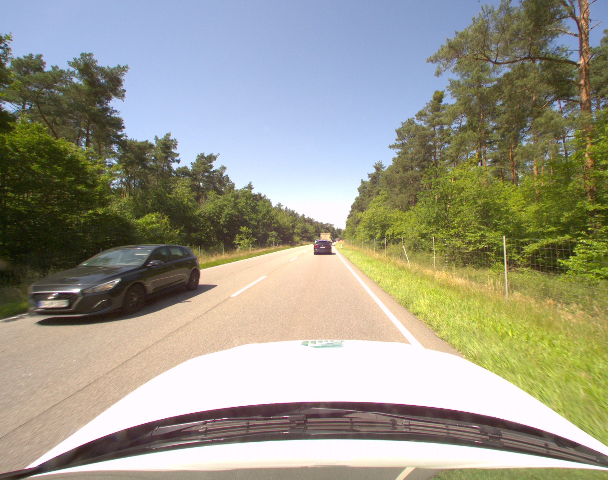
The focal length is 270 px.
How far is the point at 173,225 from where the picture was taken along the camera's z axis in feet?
113

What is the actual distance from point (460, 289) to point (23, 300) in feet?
38.3

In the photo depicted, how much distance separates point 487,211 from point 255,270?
56.8 ft

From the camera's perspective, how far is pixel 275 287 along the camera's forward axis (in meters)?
8.65

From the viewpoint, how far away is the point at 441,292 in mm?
6843

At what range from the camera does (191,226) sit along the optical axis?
38.8 m

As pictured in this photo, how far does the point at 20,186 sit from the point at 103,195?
3.42 metres

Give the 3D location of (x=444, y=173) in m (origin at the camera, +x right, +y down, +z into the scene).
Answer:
(10.30, -4.79, 19.02)

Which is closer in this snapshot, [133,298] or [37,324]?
[37,324]

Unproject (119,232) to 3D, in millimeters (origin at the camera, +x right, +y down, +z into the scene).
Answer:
(-12765, -519, 19505)

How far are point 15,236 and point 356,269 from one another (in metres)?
17.4

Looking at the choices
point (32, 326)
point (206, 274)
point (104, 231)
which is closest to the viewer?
point (32, 326)

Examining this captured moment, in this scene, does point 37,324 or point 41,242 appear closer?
point 37,324

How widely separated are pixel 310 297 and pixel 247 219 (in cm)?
4139

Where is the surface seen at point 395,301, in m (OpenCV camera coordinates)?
(2.25, 1.51, 6.52)

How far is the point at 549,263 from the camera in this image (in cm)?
1226

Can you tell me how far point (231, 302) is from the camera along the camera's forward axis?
670cm

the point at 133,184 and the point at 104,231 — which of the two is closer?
the point at 104,231

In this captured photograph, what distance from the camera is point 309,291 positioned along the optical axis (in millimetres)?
8043

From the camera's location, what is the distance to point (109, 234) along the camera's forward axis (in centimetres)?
1721

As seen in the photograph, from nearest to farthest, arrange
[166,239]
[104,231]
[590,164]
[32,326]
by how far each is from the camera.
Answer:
1. [32,326]
2. [590,164]
3. [104,231]
4. [166,239]

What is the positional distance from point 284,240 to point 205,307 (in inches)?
2728

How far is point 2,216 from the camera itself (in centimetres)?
1503
